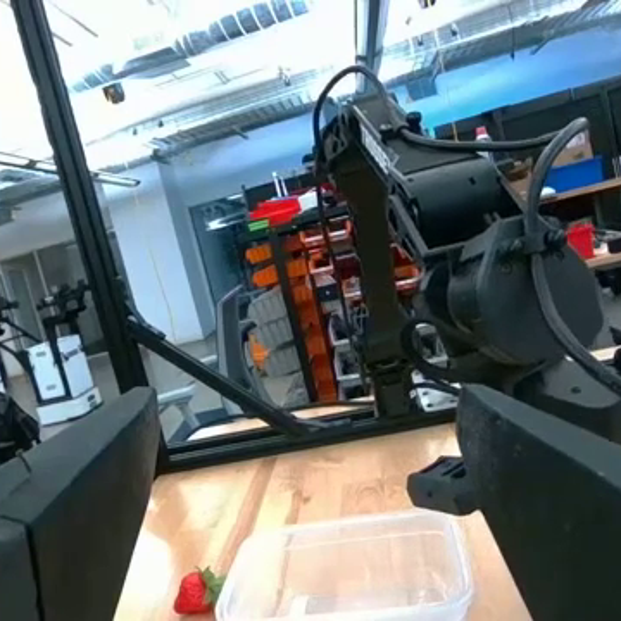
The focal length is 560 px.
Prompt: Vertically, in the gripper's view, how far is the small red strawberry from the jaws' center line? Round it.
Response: down: 0.33 metres

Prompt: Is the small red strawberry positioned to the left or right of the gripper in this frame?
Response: left

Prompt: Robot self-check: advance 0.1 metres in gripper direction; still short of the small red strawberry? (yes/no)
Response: yes

